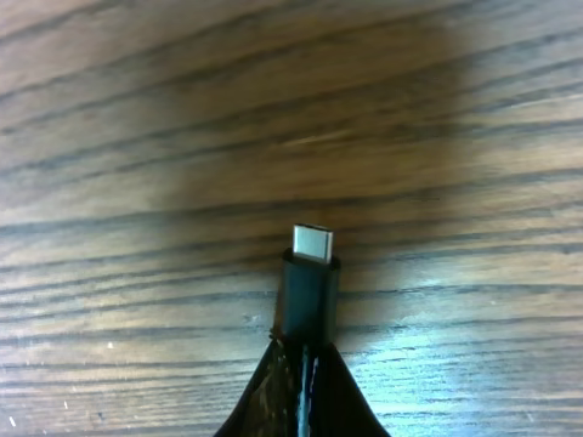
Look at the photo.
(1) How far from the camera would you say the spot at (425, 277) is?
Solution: About 8.4 centimetres
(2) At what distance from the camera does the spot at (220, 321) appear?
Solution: About 9.5 centimetres
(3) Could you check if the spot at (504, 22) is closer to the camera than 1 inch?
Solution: Nope
